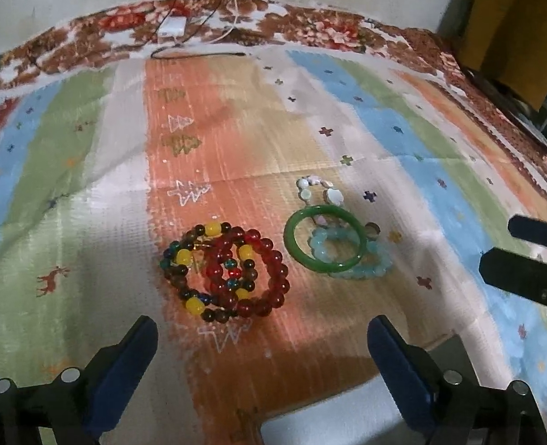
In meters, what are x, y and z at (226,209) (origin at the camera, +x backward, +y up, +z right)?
(-0.258, 0.012, -0.044)

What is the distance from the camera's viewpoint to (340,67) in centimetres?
56.8

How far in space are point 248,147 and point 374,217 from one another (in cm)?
16.3

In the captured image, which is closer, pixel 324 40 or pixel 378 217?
pixel 378 217

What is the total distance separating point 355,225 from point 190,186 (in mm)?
169

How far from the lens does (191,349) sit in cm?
17.3

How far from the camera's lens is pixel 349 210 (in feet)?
0.940

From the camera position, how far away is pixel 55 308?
165 millimetres

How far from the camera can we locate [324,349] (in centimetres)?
19.1

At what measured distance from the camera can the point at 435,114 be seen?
0.539 m

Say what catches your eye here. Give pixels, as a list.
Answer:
- green bangle (324, 239)
- pale shell bracelet (319, 187)
- pale blue bead bracelet (366, 262)

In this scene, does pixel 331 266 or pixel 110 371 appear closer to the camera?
pixel 110 371

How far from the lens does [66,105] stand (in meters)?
0.338

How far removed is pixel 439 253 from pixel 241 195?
22.6cm

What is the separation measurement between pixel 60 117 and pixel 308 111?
0.391 m

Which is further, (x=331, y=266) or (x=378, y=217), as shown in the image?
(x=378, y=217)

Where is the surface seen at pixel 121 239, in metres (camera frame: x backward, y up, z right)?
(-0.217, -0.013, -0.133)

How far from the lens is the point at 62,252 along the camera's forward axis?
0.195 metres
